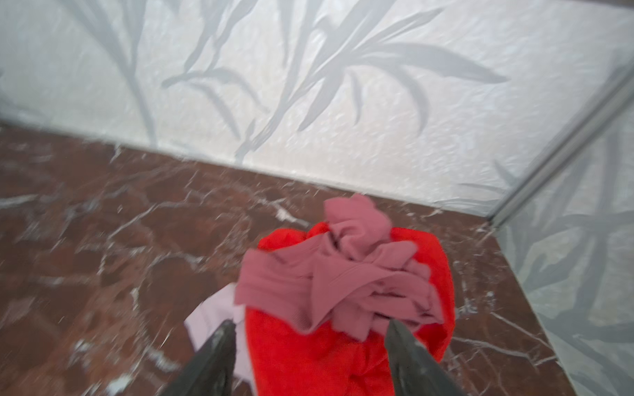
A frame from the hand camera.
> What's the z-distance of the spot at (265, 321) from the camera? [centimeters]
~25.6 centimeters.
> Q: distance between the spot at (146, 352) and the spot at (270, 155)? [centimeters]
~37.9 centimeters.
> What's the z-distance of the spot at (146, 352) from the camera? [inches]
~10.6 inches.
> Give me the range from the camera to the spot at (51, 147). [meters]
~0.461 meters.
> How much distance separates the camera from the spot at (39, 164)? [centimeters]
~42.7 centimeters.
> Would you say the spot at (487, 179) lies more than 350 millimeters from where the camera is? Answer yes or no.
Yes.
